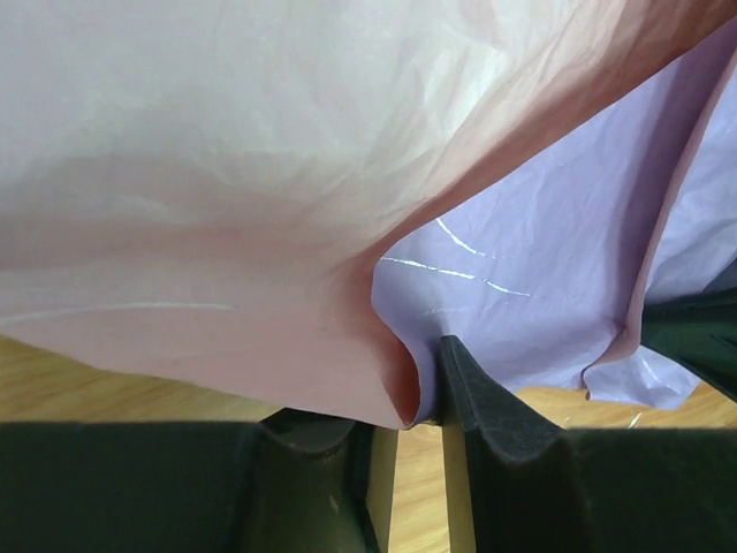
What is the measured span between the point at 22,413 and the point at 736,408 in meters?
0.457

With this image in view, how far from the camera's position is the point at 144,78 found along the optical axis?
0.318ft

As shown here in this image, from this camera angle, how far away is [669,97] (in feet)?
0.529

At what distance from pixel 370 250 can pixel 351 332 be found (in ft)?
0.081

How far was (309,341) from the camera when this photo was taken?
0.458 ft

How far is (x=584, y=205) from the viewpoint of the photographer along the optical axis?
0.171 meters

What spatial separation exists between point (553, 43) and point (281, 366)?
0.118 metres

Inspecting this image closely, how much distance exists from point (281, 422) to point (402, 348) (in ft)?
0.235

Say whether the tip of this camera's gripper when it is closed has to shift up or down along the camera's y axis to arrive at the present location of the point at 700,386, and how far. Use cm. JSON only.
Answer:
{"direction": "down", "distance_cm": 5.4}

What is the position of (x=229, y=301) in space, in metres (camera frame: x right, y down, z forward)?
(-0.033, 0.006, 0.125)

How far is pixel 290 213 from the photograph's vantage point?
12.3 centimetres

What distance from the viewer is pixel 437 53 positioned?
121 mm

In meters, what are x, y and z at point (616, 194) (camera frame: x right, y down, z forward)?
(0.092, -0.030, 0.175)

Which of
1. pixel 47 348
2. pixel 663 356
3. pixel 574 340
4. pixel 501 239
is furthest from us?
pixel 663 356

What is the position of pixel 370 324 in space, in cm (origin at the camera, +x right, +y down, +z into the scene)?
(0.1, 1.4, 14.6)

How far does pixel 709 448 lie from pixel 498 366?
0.155 meters

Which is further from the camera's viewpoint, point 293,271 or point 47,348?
point 293,271

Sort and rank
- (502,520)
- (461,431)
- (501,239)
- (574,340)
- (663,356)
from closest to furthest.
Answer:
(502,520)
(461,431)
(501,239)
(574,340)
(663,356)

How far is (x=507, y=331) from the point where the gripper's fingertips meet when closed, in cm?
4.7

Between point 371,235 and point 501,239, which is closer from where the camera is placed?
point 371,235

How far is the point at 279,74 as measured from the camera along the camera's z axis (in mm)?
107

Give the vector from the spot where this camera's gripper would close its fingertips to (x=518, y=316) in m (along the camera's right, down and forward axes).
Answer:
(0.040, -0.006, 0.028)

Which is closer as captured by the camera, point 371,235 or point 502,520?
point 502,520

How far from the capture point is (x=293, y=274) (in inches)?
5.14

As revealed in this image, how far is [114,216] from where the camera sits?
105 millimetres

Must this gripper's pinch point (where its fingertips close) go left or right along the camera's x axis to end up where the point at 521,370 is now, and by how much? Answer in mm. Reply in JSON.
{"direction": "right", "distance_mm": 45}

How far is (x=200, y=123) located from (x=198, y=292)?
1.52 inches
